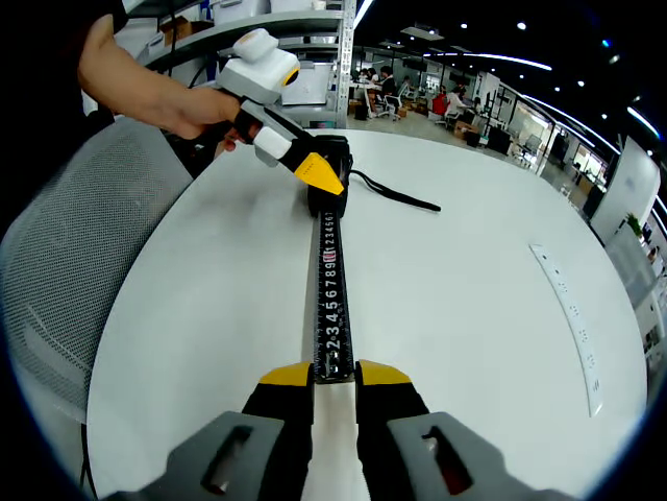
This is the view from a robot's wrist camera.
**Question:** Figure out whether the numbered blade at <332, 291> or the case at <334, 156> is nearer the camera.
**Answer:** The numbered blade

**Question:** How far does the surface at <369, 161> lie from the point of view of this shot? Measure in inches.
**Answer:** 14.9 inches

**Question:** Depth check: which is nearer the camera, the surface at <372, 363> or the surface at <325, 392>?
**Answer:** The surface at <372, 363>

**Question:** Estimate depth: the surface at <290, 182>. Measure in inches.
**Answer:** 12.3 inches

